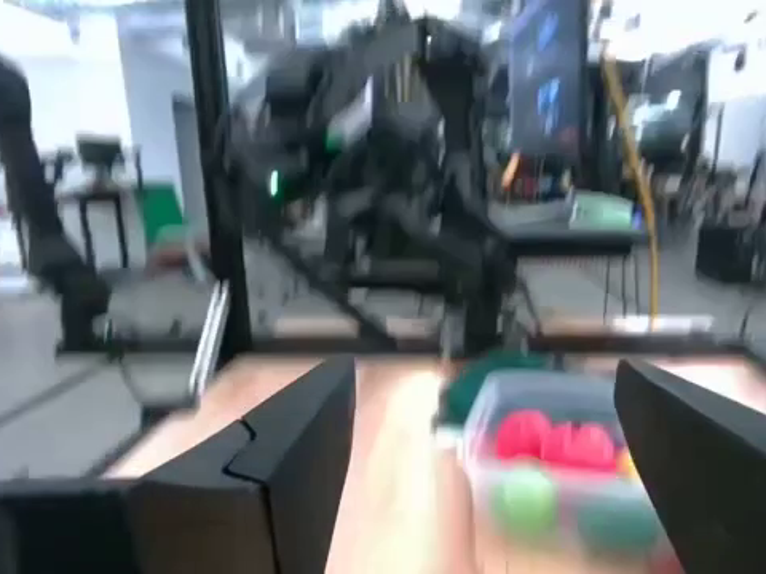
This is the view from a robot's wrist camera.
> Could you tell me how far to the left or right the plastic container @ (549, 504) is from the fingers (m)? Return JSON. Positive means right.
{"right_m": 0.068}
> From fingertips to the round red toy tomato @ (524, 429), what's the distance (m)? Return JSON.
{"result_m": 0.361}
> how much further forward from the fingertips to the plastic container @ (549, 504)
Report lengths in m. Return JSON.
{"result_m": 0.184}
